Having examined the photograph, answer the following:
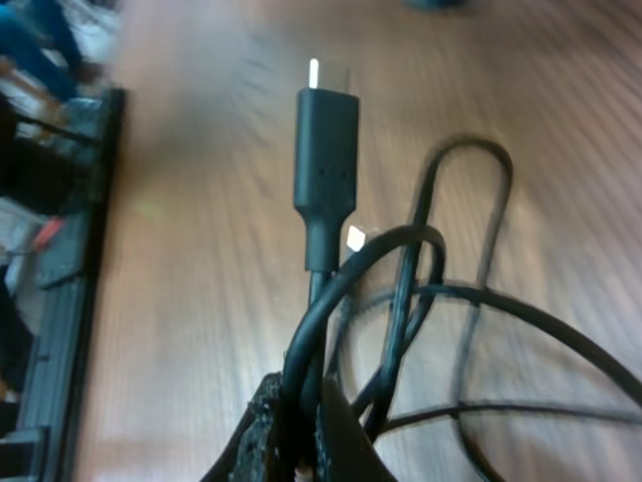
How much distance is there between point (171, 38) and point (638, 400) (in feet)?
1.78

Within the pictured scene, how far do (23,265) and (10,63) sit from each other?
963mm

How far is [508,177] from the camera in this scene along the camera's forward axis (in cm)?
23.5

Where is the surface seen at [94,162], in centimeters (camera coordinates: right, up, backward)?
(-23.3, 8.1, -44.0)

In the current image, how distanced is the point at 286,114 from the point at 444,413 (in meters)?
0.25

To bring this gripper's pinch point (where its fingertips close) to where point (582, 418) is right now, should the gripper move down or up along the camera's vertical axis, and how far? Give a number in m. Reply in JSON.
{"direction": "down", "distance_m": 0.039}

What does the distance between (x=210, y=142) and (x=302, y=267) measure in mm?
172

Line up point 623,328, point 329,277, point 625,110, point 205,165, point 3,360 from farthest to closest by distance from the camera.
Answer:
point 3,360 > point 205,165 > point 625,110 > point 623,328 > point 329,277

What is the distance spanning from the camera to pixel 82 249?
0.40 m

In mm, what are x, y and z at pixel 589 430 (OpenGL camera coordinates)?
(110, -78, -180)

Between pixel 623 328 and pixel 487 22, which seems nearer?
pixel 623 328

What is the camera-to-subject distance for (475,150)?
9.89 inches

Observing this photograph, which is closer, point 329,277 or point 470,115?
point 329,277

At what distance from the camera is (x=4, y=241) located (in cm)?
207.4

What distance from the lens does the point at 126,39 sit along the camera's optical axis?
0.58 metres

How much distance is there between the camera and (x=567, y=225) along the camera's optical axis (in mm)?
211

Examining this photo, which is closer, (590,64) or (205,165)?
(590,64)

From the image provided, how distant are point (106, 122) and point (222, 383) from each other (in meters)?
0.34

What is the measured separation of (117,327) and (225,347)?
0.421 feet

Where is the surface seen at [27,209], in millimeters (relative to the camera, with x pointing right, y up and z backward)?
(-277, 30, -400)

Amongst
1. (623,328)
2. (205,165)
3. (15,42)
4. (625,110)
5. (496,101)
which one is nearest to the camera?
(623,328)

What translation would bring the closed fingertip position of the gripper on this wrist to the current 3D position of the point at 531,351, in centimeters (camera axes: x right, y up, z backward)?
(9.9, -1.6, -10.6)

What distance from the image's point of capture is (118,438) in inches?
12.45

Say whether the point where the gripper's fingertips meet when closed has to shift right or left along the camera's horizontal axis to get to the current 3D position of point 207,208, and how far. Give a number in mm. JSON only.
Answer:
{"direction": "left", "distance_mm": 91}

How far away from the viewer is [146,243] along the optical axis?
1.266ft

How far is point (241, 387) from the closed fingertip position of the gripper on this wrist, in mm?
197

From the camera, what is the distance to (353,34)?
34.1 centimetres
